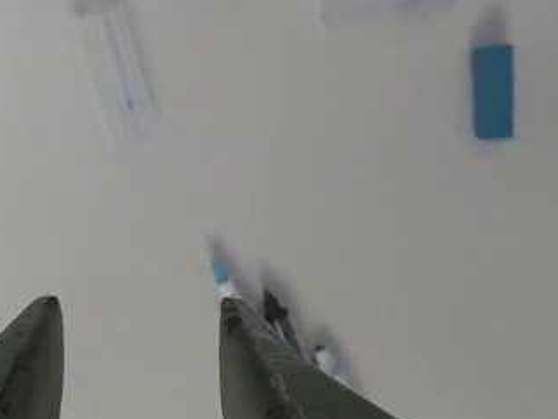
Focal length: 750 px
What distance is the spot at pixel <199, 219> from the camera at?
A: 9 inches B: 5 inches
Answer: A
Tell me the distance between the camera and the spot at pixel <451, 159>.
A: 6 inches B: 10 inches
Answer: B
For this image, determine the depth of the spot at pixel <152, 345>.
A: 35 inches B: 18 inches C: 68 inches D: 9 inches
Answer: D
Find the depth of the spot at pixel <233, 179>.
A: 6 inches B: 9 inches C: 15 inches
Answer: B
Please compute the straight-line distance between the spot at pixel <385, 246> and the spot at pixel <233, 179>.
A: 2 inches B: 4 inches C: 8 inches D: 1 inch
Answer: A
Find the distance between the spot at pixel <385, 246> and the camera.
A: 3 inches B: 6 inches C: 18 inches D: 10 inches
Answer: D
Camera distance of the spot at pixel <437, 136>?
A: 6 inches B: 10 inches
Answer: B
Compute the norm of the vector from the spot at pixel <152, 345> to the spot at pixel <451, 159>.
A: 1 inch B: 2 inches C: 5 inches
Answer: C
